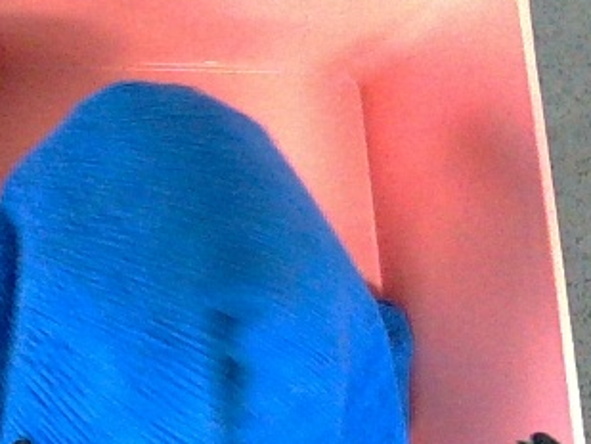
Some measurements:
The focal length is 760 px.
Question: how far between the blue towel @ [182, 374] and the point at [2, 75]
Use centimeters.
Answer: approximately 18.0 centimeters

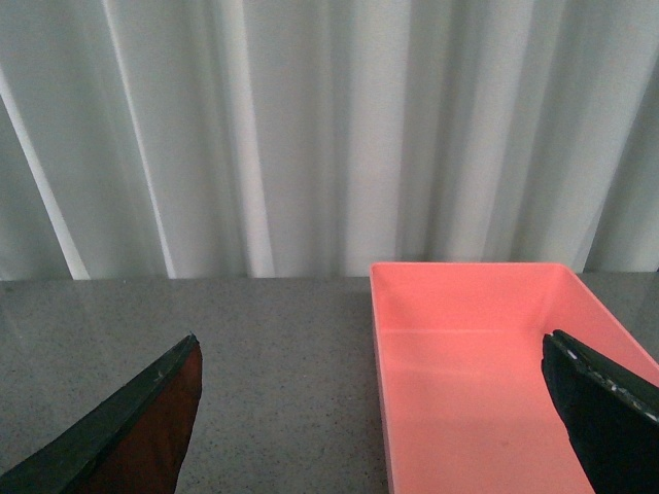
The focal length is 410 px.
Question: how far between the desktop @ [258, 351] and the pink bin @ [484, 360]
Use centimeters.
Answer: approximately 28.5 centimeters

